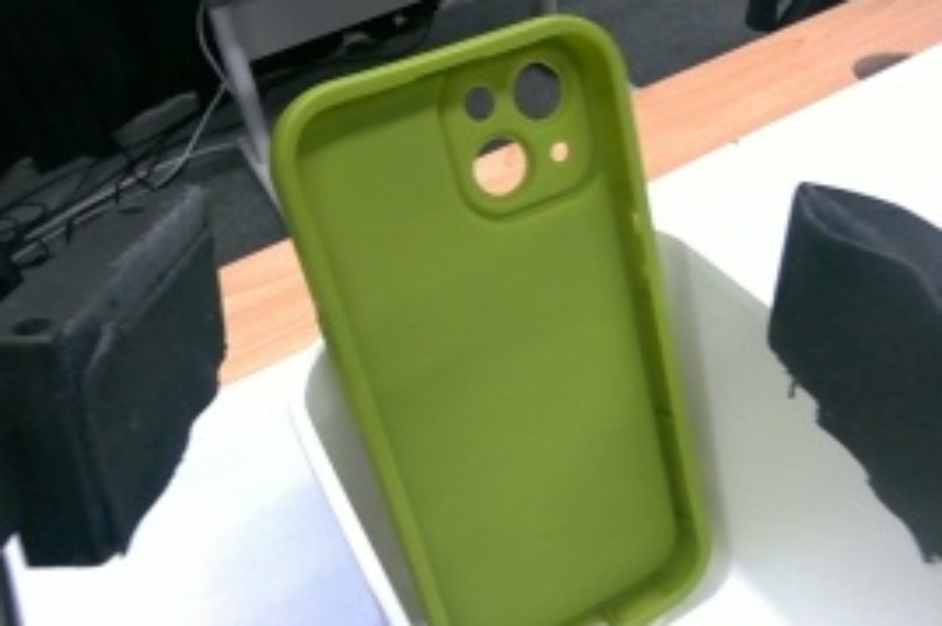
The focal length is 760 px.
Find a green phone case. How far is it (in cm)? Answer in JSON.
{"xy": [502, 351], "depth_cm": 17.5}
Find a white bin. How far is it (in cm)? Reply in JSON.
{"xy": [789, 578], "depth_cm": 18.2}
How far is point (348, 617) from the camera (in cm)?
21.4
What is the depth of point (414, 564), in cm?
17.3
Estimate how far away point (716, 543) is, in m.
0.20
